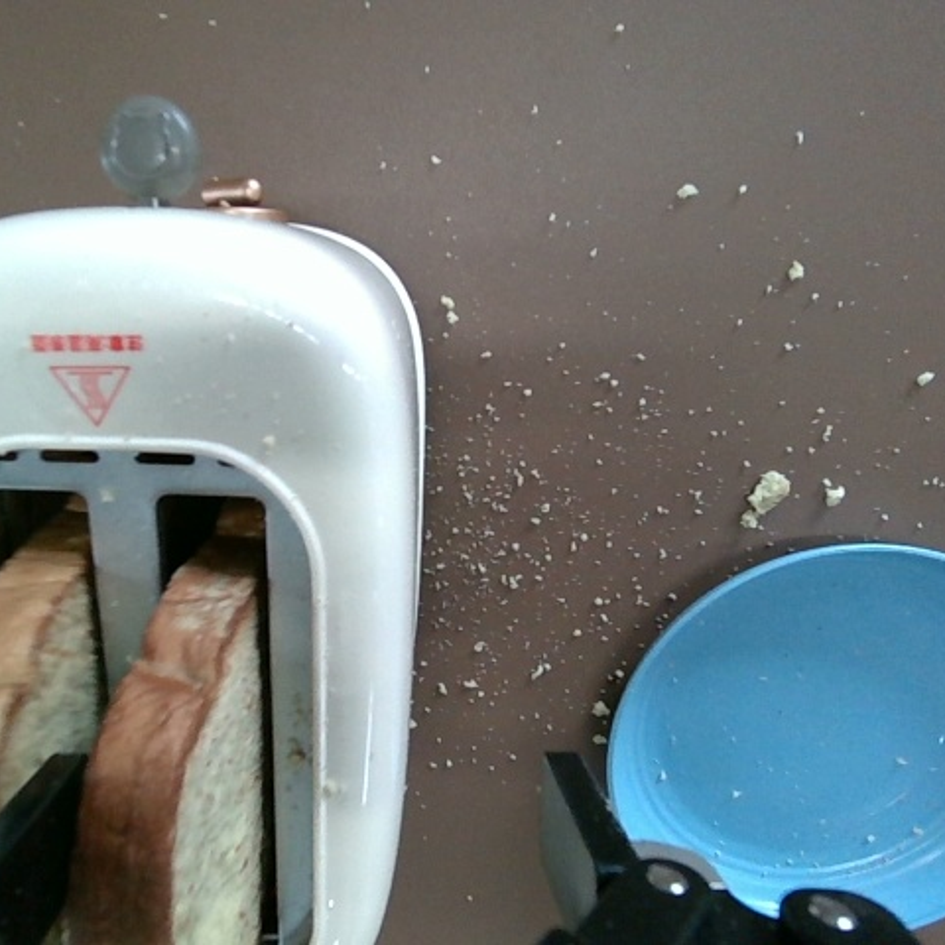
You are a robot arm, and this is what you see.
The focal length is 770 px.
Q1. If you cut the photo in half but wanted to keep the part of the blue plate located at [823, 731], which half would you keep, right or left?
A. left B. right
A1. B

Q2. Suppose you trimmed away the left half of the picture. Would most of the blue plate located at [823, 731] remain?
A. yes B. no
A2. A

